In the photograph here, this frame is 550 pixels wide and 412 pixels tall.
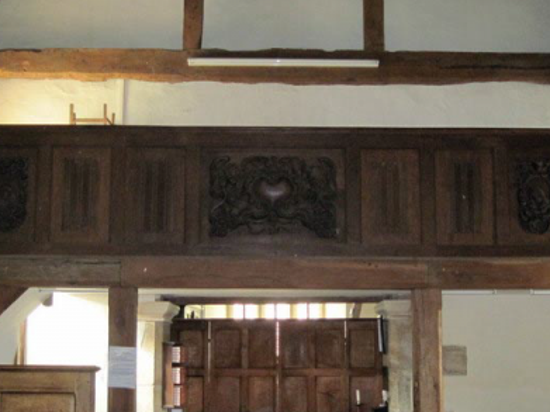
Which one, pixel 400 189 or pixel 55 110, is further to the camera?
pixel 55 110

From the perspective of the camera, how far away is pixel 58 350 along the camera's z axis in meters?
10.1

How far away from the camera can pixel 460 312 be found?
10.2 m

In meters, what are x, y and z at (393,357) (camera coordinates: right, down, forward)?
(1.39, 1.79, 10.72)

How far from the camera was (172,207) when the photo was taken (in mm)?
7198

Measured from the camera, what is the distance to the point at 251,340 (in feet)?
37.9

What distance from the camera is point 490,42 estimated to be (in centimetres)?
905

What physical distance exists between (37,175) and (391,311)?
16.0 ft

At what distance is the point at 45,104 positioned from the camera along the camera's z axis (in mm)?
9116

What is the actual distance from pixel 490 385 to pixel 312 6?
4.54 m

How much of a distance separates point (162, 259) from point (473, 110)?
3838 millimetres

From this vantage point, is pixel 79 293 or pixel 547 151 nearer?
pixel 547 151

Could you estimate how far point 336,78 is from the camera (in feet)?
29.5

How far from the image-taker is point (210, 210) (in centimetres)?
721

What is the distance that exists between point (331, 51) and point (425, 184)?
213 centimetres

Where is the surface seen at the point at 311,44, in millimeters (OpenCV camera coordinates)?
(354, -1569, 8904)

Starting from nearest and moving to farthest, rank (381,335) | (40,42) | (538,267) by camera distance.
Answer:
(538,267), (40,42), (381,335)

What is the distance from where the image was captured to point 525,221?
7.28 meters

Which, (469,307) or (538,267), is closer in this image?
(538,267)

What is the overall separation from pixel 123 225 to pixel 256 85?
2.67 m

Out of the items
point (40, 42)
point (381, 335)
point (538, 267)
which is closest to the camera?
point (538, 267)

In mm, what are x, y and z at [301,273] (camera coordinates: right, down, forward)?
(209, 528, 7124)

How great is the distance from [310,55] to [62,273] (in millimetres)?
3247
